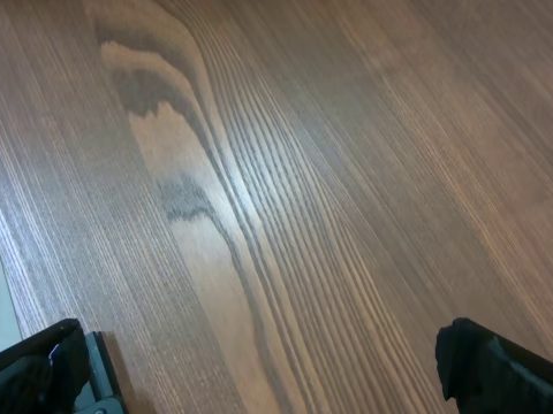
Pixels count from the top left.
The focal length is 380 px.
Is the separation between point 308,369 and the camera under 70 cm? yep
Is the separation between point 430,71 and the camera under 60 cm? yep
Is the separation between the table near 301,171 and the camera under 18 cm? nope
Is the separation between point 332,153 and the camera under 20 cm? nope
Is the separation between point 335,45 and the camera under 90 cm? yep
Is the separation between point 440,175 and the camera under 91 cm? yep
